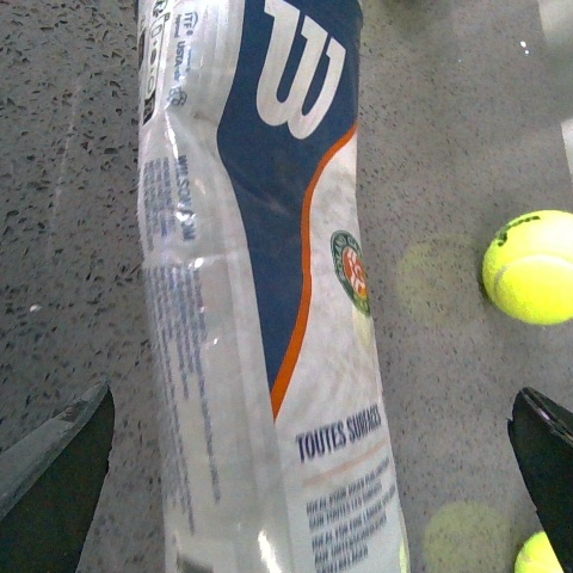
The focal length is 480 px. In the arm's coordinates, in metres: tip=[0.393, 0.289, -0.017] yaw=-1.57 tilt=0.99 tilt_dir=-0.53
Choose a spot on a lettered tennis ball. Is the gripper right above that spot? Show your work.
Lettered tennis ball: at (548, 262)
Where the gripper would land: (278, 400)
Gap right in the image ≈ 0.200 m
Gap up in the image ≈ 0.082 m
Image right, in the arm's axes = (cos(yaw), sin(yaw)) = (cos(-1.57), sin(-1.57)) = (0.001, -1.000)
Image up, in the arm's axes = (-sin(yaw), cos(yaw)) = (1.000, 0.001)
Move = gap right * image right + gap up * image up = 0.200 * (0.001, -1.000) + 0.082 * (1.000, 0.001) = (0.082, -0.200) m
Goal = tip + move = (0.393, 0.289) + (0.082, -0.200) = (0.475, 0.089) m
Distance to move = sqrt(0.082^2 + (-0.200)^2) = 0.216 m
Lined up (within 0.02 m)? 0.216 >= 0.02, so no
